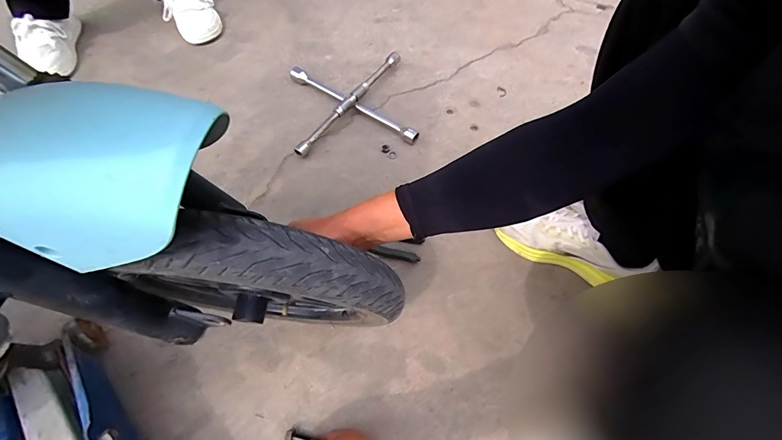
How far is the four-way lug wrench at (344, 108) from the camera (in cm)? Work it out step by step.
Edges: (294, 148), (418, 133)
Real size parallel to the image plane ≈ 28.2 cm
Size in the image = √((418 - 294)² + (148 - 133)²) = 125 px
Focal length ≈ 360 px
Distance from the camera = focal length × real size / size in the image = 360 × 28.2 / 125 = 81.2 cm
